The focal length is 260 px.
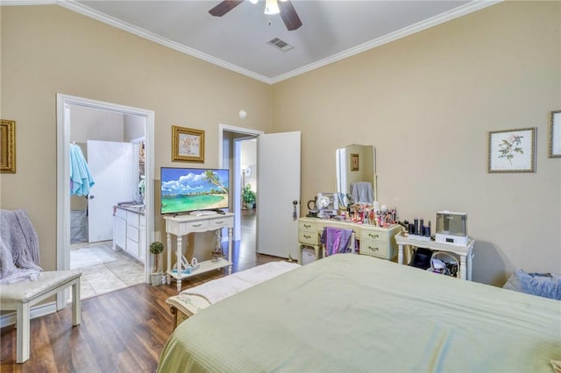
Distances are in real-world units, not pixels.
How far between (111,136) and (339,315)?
6.02 metres

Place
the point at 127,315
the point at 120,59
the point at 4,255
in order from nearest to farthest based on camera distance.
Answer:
1. the point at 4,255
2. the point at 127,315
3. the point at 120,59

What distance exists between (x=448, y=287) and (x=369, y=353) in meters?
0.84

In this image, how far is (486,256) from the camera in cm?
256

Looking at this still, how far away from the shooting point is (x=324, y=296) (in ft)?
4.35

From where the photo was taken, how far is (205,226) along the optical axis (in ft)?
10.5

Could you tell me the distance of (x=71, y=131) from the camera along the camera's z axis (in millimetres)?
5043

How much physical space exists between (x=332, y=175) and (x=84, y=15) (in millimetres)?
3374

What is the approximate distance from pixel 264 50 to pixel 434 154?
251 cm

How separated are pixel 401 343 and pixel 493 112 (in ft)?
8.47

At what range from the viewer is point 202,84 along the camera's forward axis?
11.8 feet

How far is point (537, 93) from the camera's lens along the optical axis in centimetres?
229

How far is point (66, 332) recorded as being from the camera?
214 cm

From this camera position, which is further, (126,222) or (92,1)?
(126,222)

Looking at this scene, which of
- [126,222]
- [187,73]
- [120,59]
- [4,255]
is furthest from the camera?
[126,222]

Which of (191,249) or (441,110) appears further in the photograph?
(191,249)

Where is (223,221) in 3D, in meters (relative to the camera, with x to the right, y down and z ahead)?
(-0.75, 0.46, 3.39)

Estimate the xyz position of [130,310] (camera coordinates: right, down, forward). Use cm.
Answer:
(-147, 121, 250)

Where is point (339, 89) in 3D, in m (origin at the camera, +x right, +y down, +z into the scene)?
(0.84, -1.38, 3.65)

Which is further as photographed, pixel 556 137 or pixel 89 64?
pixel 89 64

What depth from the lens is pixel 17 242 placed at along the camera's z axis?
217 centimetres

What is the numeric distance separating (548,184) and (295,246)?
113 inches

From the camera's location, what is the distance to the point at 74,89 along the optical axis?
2576 millimetres
